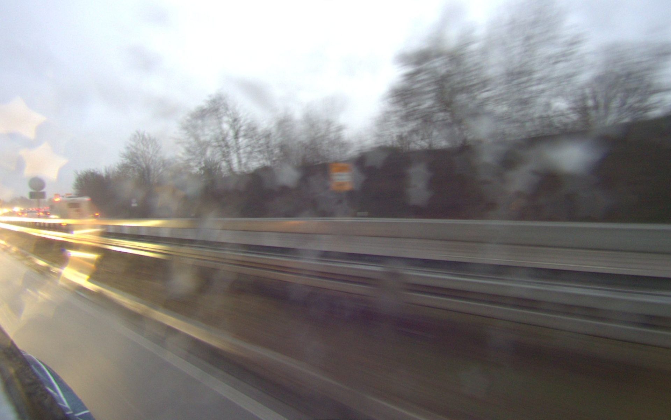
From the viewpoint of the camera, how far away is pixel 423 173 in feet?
85.5

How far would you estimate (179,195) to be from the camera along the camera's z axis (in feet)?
157

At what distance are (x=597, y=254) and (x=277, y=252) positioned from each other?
9560mm

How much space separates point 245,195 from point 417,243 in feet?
107

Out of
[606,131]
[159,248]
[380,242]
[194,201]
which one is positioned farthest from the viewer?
[194,201]

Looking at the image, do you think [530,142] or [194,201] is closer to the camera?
[530,142]

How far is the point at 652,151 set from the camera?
1775 cm

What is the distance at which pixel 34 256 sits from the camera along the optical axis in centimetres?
1227

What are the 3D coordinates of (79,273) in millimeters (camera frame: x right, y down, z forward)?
(-6123, 1538, 8497)

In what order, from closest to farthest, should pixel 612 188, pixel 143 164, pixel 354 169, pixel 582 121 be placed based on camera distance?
pixel 612 188 → pixel 582 121 → pixel 354 169 → pixel 143 164

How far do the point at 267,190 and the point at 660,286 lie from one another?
3147 centimetres

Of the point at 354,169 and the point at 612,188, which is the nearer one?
the point at 612,188

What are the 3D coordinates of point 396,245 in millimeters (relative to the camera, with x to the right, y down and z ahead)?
(696, 378, 3683)

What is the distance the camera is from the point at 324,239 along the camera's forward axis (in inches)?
179

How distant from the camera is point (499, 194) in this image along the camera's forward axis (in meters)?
19.8

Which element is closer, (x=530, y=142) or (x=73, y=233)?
(x=73, y=233)

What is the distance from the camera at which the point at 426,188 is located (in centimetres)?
2462

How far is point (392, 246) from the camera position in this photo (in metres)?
3.72

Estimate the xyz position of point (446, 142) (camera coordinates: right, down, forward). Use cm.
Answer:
(712, -392, 2131)

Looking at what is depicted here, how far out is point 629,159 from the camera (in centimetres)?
1844

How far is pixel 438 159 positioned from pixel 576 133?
7617mm

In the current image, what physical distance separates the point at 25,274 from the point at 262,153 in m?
26.2

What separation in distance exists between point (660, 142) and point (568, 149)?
206 inches
